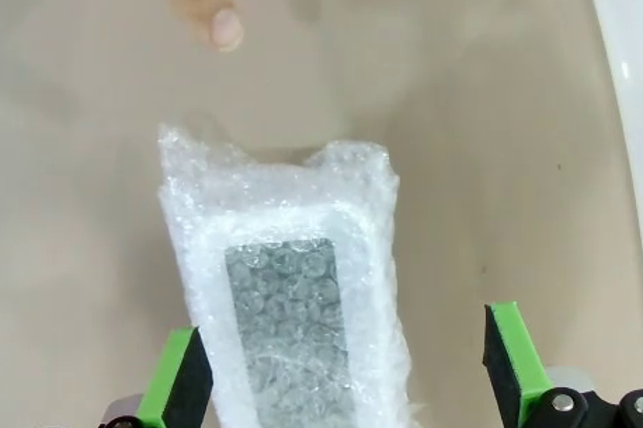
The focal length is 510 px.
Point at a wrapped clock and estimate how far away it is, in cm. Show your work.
Position in the image: (284, 330)
Opposite edges: (193, 322), (394, 301)
Span in the image = sqrt((394 - 193)^2 + (322 - 301)^2) = 202 px
Actual span: about 7.8 cm
Depth = focal length * actual span / span in the image = 510 * 7.8 / 202 = 19.7 cm
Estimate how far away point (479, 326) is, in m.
0.238
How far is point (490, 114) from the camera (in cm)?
22.1
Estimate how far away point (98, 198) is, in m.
0.238
